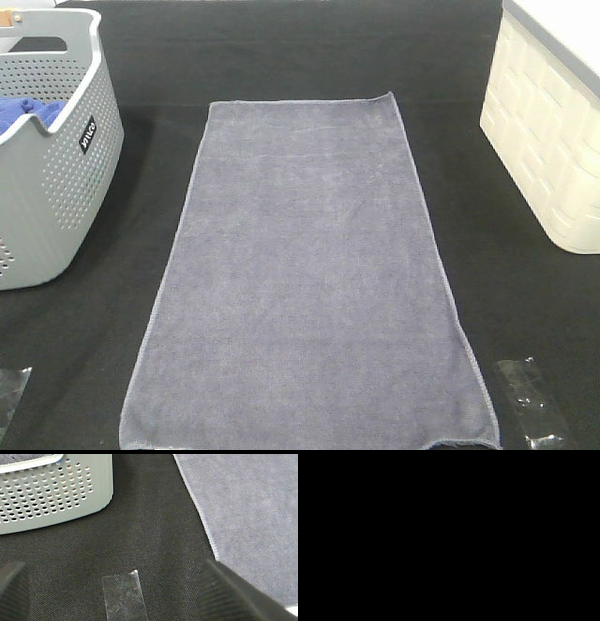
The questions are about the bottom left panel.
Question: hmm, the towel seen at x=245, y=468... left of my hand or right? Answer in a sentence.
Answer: The lateral correction needed for the towel seen at x=245, y=468 is to the right.

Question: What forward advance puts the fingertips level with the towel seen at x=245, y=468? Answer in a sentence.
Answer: Projected onto the approach axis, the distance from the fingertips to the towel seen at x=245, y=468 comes to 0.375 m.

